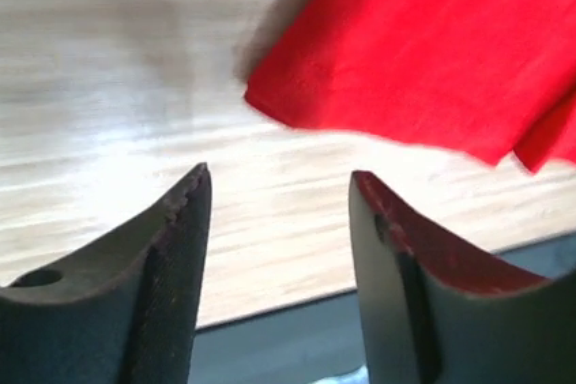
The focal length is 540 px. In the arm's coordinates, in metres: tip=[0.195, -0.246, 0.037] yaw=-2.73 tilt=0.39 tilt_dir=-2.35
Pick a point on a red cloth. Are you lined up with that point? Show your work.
Red cloth: at (529, 4)
Spot straight below the gripper: (251, 116)
Offset right in the image ≈ 0.095 m
Offset up in the image ≈ 0.024 m
Image right, in the arm's axes = (cos(yaw), sin(yaw)) = (cos(-2.73), sin(-2.73)) = (-0.916, -0.400)
Image up, in the arm's axes = (-sin(yaw), cos(yaw)) = (0.400, -0.916)
Move = offset right × image right + offset up × image up = 0.095 × (-0.916, -0.400) + 0.024 × (0.400, -0.916) = (-0.077, -0.060) m
New position = tip + move = (0.195, -0.246) + (-0.077, -0.060) = (0.118, -0.306) m
Distance to move = √((-0.077)² + (-0.060)²) = 0.098 m
Lined up (within 0.02 m)? 0.098 ≥ 0.02, so no
